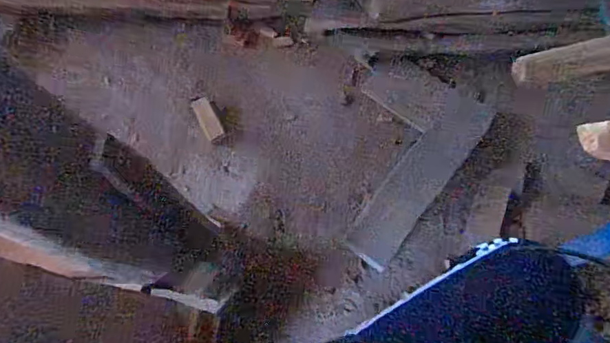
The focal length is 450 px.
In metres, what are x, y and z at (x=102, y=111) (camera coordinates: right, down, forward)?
(-0.516, -0.152, 1.152)

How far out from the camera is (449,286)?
1.792 feet

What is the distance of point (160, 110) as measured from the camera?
1239mm

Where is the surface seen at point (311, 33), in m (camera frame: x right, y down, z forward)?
(0.019, -0.401, 1.306)

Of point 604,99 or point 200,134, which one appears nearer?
point 604,99

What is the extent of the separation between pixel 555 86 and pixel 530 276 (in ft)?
0.790

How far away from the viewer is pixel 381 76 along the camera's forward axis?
1.281m

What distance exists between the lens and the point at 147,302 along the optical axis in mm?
777

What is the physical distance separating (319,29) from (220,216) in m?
0.601

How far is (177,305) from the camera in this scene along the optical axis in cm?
82.4

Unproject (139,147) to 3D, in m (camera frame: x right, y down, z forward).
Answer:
(-0.450, -0.067, 1.230)

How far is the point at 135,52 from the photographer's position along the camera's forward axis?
116.6 cm

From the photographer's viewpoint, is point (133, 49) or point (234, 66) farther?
point (234, 66)

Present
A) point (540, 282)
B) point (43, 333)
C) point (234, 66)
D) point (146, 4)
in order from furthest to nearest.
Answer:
point (234, 66)
point (146, 4)
point (43, 333)
point (540, 282)

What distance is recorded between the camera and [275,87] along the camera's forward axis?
1.304 meters

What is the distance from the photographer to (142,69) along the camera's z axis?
3.919 ft

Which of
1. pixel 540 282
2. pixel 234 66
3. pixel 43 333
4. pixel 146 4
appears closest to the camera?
pixel 540 282

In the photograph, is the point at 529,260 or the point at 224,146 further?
the point at 224,146

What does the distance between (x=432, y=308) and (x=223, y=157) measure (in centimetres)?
80.6

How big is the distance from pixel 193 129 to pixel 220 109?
3.66 inches

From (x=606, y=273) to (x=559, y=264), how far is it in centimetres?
4.7

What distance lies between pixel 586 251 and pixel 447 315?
169 millimetres

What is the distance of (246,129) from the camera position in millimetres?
1258
